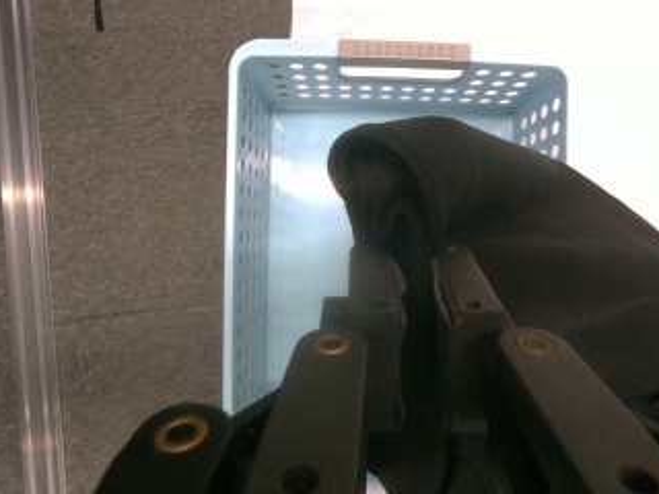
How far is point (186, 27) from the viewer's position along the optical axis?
1.027 m

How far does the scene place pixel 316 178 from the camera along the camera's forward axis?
0.351 meters

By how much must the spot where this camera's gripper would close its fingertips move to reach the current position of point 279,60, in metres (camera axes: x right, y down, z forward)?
(-0.048, -0.121, 0.162)

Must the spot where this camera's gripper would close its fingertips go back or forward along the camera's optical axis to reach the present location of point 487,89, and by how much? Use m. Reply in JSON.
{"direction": "forward", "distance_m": 0.187}

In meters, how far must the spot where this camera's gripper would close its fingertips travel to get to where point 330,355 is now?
0.047

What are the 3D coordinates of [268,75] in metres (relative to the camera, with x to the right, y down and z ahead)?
(-0.039, -0.111, 0.293)

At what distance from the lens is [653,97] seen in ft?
1.113

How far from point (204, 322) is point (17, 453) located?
1.809 ft

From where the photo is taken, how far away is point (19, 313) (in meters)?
1.068

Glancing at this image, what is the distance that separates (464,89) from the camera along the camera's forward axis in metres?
0.302

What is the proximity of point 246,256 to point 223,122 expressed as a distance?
817 mm

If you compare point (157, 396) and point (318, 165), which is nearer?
point (318, 165)

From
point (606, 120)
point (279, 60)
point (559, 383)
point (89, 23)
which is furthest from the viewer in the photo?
point (89, 23)

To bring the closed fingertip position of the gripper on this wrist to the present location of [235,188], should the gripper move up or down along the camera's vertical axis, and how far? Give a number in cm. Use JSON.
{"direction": "up", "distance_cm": 4.3}

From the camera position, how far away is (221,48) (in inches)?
40.45

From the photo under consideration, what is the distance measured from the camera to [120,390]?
3.544 feet

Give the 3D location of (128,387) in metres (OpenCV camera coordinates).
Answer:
(-0.469, 0.331, 1.079)

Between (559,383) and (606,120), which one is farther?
(606,120)

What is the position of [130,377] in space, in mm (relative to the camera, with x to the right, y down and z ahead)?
(-463, 306, 1077)

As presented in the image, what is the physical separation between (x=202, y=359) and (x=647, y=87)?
99.0cm

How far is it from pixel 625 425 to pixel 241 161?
25.9 cm

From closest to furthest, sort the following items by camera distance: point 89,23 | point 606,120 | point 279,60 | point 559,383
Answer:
point 559,383 → point 279,60 → point 606,120 → point 89,23

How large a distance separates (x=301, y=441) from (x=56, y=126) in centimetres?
120.7

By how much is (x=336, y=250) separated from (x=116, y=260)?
867 millimetres

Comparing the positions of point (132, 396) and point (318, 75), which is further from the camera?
point (132, 396)

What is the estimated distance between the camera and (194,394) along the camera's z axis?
106.9 cm

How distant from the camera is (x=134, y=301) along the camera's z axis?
106.6cm
